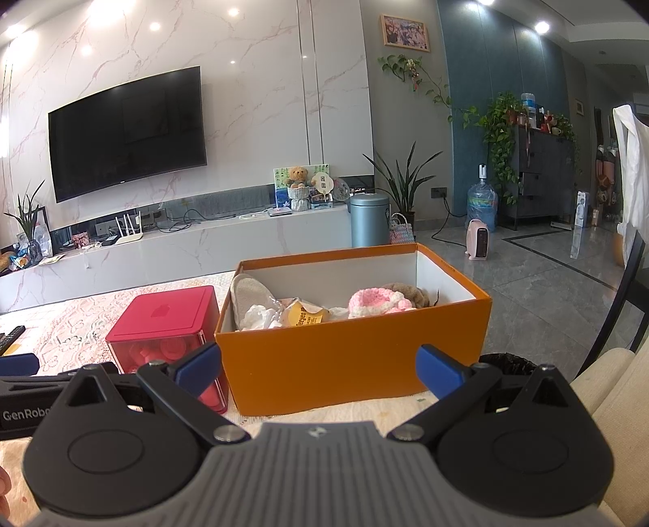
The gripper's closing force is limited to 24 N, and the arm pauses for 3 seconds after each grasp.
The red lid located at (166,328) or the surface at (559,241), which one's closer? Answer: red lid located at (166,328)
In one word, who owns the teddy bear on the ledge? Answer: Unknown
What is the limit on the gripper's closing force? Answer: The closing force is limited to 24 N.
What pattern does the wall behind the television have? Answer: The wall has a marble-like pattern of thin veins on a pale background.
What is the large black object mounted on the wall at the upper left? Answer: A flat-screen television
